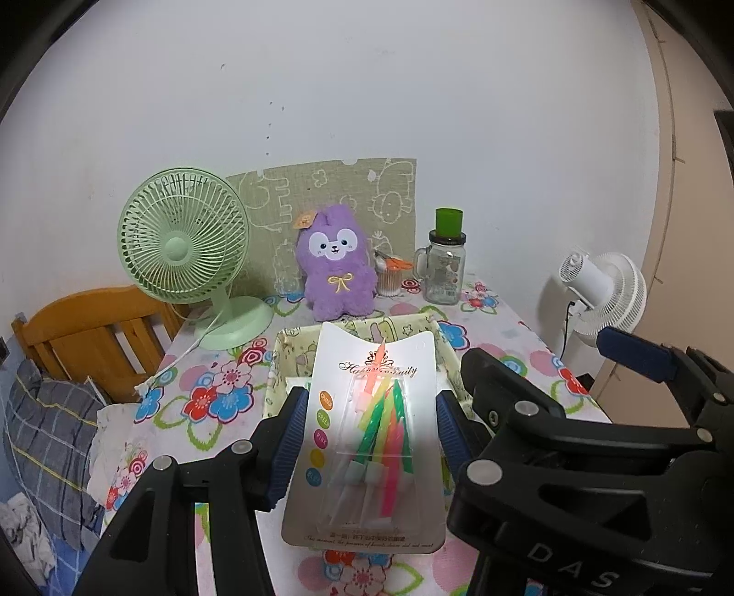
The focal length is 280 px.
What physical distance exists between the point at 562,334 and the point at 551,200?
0.39m

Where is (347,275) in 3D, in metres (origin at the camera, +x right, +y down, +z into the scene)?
(-0.041, -0.082, 0.509)

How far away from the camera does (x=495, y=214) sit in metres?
0.62

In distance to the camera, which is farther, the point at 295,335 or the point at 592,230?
the point at 592,230

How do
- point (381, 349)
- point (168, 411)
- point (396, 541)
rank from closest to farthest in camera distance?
point (396, 541), point (381, 349), point (168, 411)

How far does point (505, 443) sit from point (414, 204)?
1.968ft

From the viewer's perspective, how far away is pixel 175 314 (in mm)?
555

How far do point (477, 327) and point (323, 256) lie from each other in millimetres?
314

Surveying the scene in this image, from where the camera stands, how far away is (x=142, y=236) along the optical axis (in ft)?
0.97

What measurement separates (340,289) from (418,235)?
246mm

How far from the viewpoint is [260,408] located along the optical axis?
0.36m

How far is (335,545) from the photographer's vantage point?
0.285ft

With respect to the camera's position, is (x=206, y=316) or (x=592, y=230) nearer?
(x=206, y=316)

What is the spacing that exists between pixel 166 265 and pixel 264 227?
10.47 inches

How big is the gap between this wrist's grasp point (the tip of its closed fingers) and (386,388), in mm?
9

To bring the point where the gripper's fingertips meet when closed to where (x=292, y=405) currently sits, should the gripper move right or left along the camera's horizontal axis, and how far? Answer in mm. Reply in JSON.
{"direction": "left", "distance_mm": 29}

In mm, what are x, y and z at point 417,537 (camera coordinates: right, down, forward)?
(19, 87, 88)

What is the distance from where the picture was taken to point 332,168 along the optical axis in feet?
1.68

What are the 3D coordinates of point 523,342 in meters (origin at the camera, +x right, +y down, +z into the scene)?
(0.273, 0.039, 0.451)

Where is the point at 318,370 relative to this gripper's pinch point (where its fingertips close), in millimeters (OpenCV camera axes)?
(-24, -11, 1)

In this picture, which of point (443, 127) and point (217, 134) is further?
point (443, 127)

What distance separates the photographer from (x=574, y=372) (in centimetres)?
112.8

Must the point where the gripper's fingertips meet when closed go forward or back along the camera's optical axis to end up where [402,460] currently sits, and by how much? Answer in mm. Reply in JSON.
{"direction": "back", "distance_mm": 21}

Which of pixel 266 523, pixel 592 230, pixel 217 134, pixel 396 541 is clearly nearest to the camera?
pixel 396 541

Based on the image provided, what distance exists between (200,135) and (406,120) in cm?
43.0

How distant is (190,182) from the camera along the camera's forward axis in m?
0.29

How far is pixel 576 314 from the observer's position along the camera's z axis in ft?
2.10
